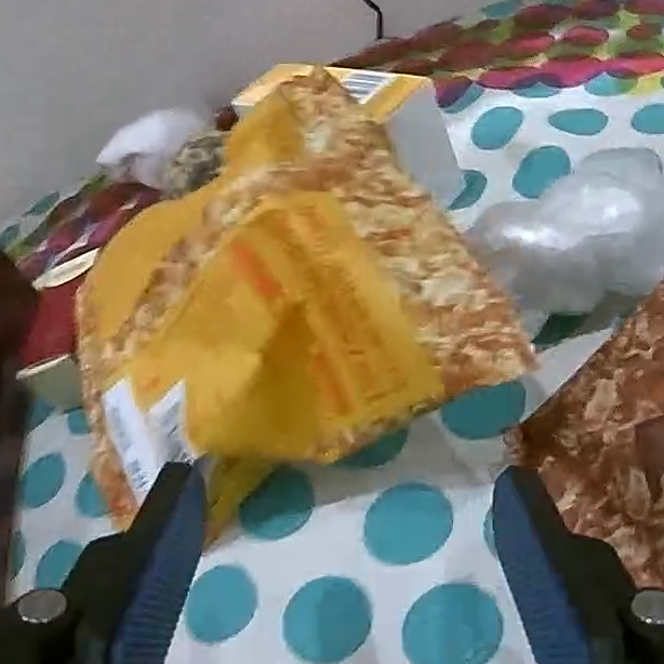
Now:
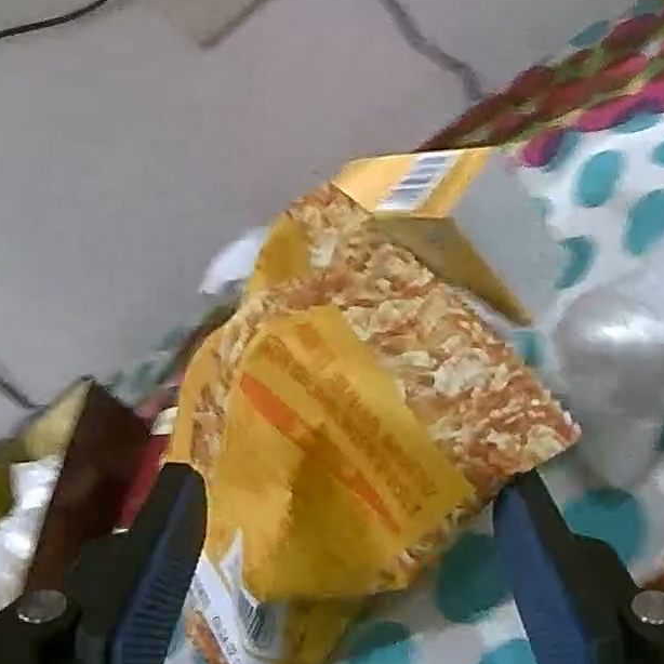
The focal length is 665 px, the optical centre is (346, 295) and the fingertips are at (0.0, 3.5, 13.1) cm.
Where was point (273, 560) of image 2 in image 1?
[222, 417]
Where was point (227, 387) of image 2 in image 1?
[210, 246]
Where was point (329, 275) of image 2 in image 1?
[329, 164]
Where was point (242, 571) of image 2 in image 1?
[183, 421]
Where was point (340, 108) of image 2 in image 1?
[258, 16]
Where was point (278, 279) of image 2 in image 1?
[281, 156]
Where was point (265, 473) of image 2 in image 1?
[229, 333]
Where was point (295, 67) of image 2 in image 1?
out of view
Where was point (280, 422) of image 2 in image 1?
[263, 290]
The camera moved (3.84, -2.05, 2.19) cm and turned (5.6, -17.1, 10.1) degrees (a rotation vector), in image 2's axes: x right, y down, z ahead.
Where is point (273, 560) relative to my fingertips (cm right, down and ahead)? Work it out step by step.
In image 1: (222, 417)
Lens distortion: significant, but it mostly cancels in the depth
With the camera's turn undone = (222, 417) rotated by (-5.6, 17.1, -10.1) degrees = (450, 488)
Disparity in x = 450 - 273 = 177 px
Pixels from centre = 450 - 346 = 104 px
Depth = (focal length · move right - pixels from centre · move ahead) / disparity = (665 · 3.84 - 104 · 2.19) / 177 = (2553.6 - 227.76) / 177 = 2325.84 / 177 = 13.1 cm
Right of the camera ≈ -1.5 cm
Down from the camera ≈ 5.6 cm
From the fingertips = (right, down, depth) - fingertips = (-1.5, 5.6, 13.1) - (0.0, 3.5, 13.1) = (-1.5, 2.1, 0.0) cm
If I closed now, would that point be between the fingertips? no
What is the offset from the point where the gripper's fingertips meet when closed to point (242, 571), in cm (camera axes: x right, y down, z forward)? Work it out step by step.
In image 1: (183, 421)
Lens distortion: significant, but it mostly cancels in the depth
With the camera's turn undone = (183, 421) rotated by (-5.6, 17.1, -10.1) degrees = (413, 496)
Disparity in x = 413 - 242 = 171 px
Pixels from centre = 413 - 346 = 67 px
Depth = (focal length · move right - pixels from centre · move ahead) / disparity = (665 · 3.84 - 67 · 2.19) / 171 = (2553.6 - 146.73) / 171 = 2406.87 / 171 = 14.1 cm
Right of the camera ≈ -2.3 cm
Down from the camera ≈ 6.2 cm
From the fingertips = (right, down, depth) - fingertips = (-2.3, 6.2, 14.1) - (0.0, 3.5, 13.1) = (-2.3, 2.7, 1.0) cm
If I closed now, would that point be between the fingertips? no
